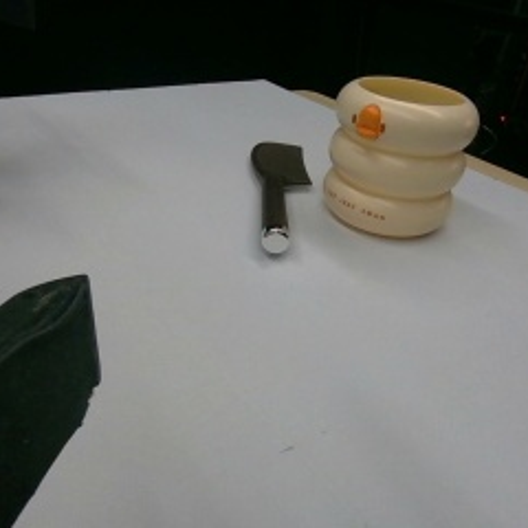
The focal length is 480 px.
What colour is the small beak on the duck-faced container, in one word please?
Orange
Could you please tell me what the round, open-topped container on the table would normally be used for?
Holding small items
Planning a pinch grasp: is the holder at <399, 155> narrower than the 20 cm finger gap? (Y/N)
Y
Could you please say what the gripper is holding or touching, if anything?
The gripper does not appear to be holding or touching anything.
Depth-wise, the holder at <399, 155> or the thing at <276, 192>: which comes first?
the holder
